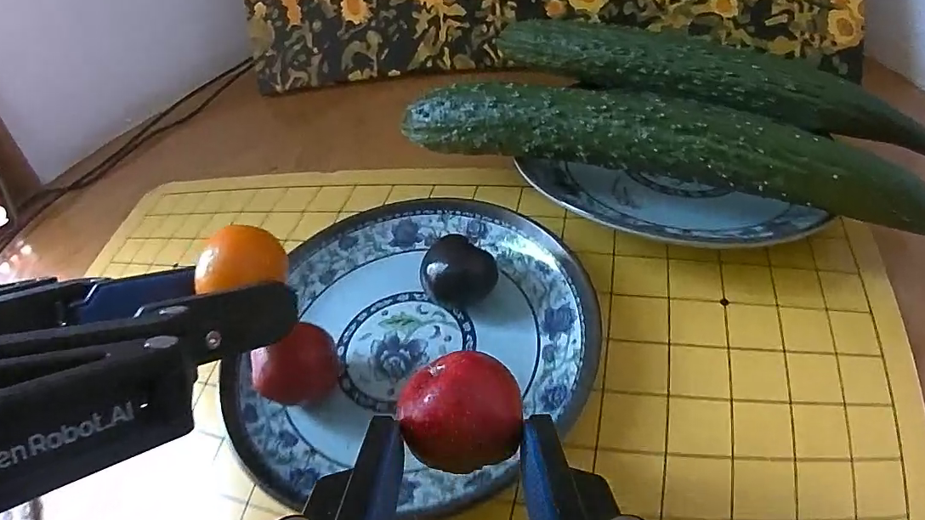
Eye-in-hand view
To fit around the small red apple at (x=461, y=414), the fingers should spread 3 cm.
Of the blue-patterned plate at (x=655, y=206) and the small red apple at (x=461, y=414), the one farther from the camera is the blue-patterned plate.
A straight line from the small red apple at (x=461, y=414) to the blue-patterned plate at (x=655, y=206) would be 16 cm long.
